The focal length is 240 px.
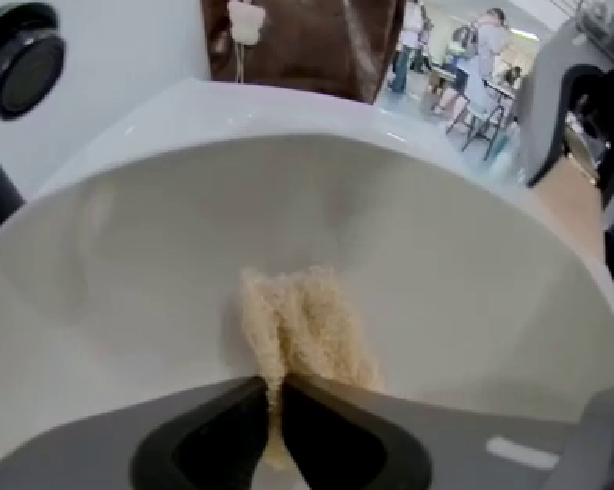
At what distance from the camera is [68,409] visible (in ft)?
0.195

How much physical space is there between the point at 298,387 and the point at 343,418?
0.030 meters

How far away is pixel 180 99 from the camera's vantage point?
0.863 ft

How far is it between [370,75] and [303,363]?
0.504 m

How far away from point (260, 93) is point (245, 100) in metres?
0.037

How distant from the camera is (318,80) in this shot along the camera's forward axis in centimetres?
40.7

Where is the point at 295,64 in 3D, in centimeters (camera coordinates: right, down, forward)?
(-1.0, -33.3, 38.6)

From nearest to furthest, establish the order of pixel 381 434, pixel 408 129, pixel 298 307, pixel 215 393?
pixel 381 434, pixel 215 393, pixel 298 307, pixel 408 129

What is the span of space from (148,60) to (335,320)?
39.5 cm

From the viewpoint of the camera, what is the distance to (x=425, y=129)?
31.8 cm

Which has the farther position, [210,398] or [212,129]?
[212,129]

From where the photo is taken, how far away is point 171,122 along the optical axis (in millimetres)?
225

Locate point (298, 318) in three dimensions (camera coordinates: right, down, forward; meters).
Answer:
(-0.004, 0.036, 0.112)

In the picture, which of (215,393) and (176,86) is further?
(176,86)

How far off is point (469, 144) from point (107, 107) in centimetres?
305.4

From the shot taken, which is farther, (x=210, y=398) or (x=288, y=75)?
(x=288, y=75)

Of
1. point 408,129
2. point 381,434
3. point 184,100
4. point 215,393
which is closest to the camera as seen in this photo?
point 381,434

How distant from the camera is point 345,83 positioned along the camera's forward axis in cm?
41.2

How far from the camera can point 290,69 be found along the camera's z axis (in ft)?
1.281

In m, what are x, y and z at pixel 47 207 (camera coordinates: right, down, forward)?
(-0.204, -0.037, 0.121)

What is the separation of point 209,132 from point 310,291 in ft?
0.683

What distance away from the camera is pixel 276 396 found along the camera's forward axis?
0.092 meters

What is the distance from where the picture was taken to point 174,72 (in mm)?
301
